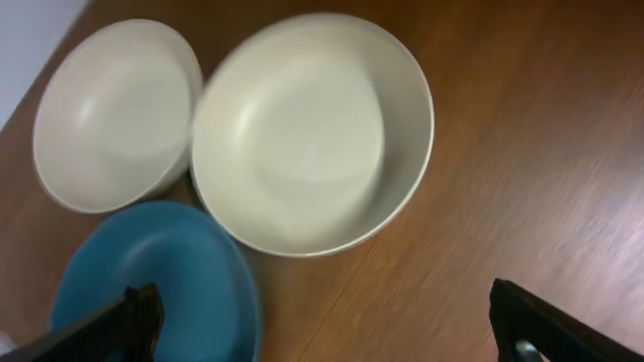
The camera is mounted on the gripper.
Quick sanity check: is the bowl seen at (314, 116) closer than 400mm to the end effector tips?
yes
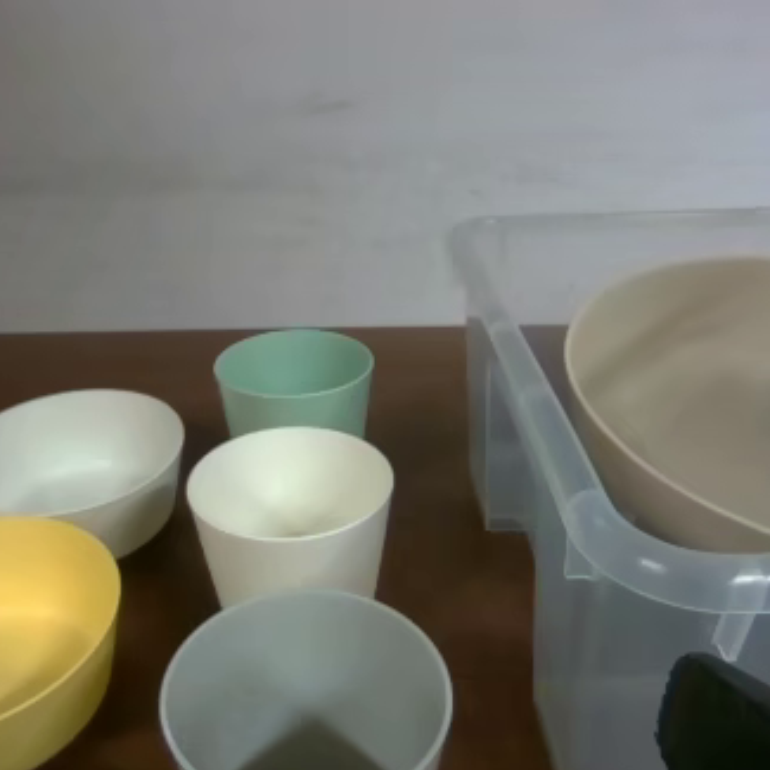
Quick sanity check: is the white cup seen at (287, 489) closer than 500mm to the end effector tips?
yes
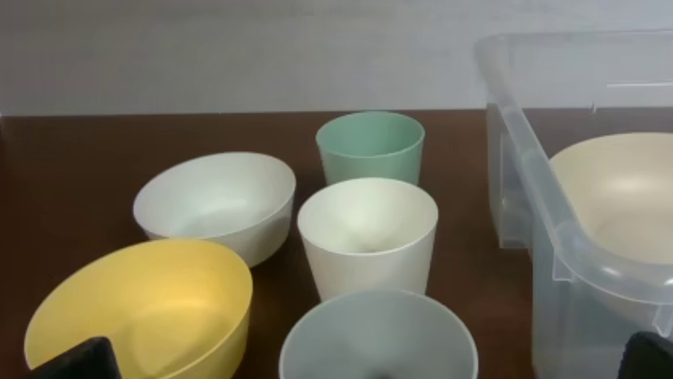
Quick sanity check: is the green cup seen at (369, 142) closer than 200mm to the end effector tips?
no
